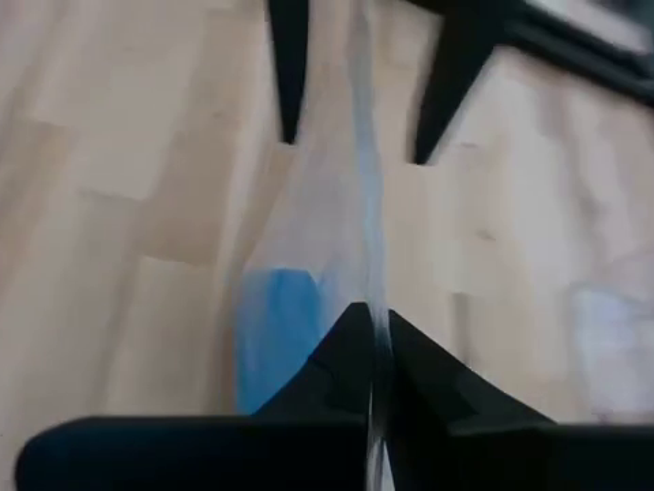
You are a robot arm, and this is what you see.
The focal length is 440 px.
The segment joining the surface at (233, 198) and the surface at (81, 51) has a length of 6 inches.
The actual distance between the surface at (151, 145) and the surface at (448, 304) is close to 9 inches.
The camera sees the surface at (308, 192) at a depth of 13 inches.
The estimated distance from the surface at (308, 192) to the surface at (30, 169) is 7 inches.
